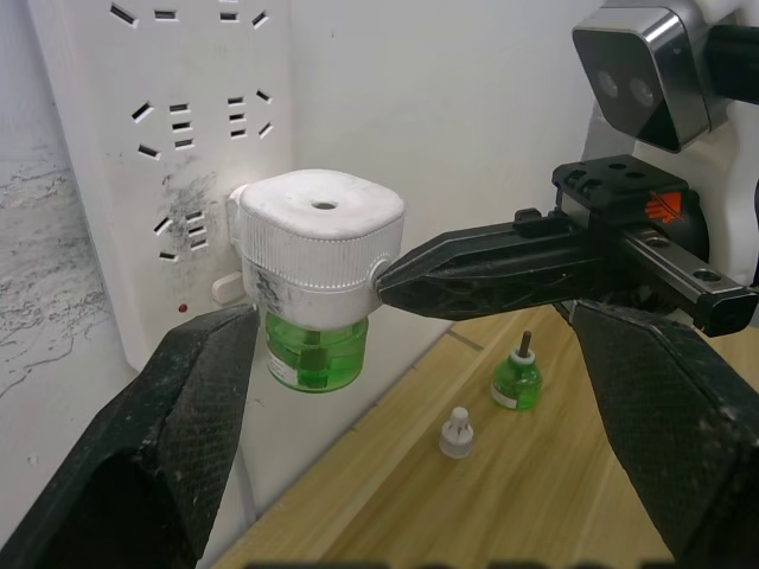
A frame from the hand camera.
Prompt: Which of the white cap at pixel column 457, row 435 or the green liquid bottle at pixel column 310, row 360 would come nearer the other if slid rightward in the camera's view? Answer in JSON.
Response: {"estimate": "the green liquid bottle"}

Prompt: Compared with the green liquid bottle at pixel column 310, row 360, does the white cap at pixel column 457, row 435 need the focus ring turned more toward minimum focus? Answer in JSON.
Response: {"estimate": "no"}

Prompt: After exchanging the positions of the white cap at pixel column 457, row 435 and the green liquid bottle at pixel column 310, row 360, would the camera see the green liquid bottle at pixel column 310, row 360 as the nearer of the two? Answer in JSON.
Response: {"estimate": "no"}

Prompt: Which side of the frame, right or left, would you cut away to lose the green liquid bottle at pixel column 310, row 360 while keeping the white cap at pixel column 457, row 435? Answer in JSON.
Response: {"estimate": "left"}

